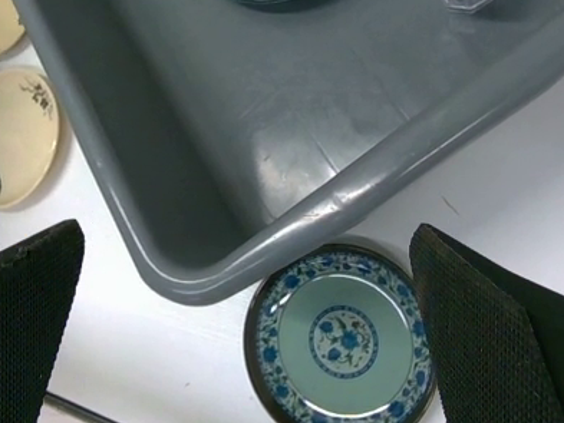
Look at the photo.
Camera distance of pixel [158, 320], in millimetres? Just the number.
504
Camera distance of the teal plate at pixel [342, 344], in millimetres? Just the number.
440
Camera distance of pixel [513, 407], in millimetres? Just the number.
91
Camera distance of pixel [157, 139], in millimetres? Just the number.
442
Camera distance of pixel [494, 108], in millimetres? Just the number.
275
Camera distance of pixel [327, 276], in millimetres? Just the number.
445
